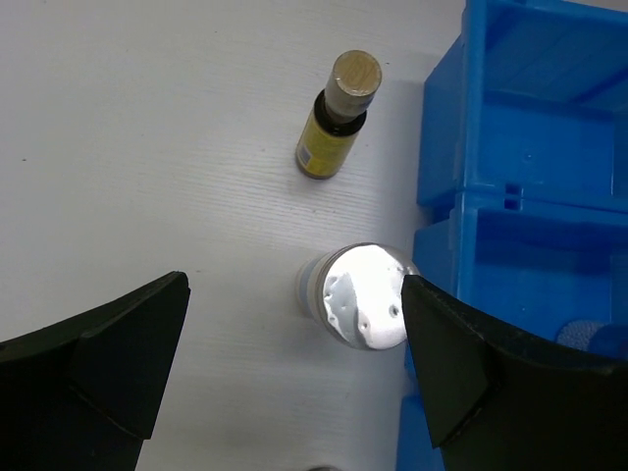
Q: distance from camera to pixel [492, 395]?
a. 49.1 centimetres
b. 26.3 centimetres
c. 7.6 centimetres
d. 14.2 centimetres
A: c.
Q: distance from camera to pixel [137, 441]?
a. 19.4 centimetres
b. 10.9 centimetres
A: b.
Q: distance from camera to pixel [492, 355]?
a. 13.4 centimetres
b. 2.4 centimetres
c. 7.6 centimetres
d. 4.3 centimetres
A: c.
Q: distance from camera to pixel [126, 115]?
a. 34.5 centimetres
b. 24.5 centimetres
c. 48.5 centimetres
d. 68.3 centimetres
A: a.
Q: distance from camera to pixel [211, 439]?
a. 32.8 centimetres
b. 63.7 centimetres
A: a.
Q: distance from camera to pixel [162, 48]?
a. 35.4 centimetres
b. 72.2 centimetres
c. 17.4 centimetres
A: a.
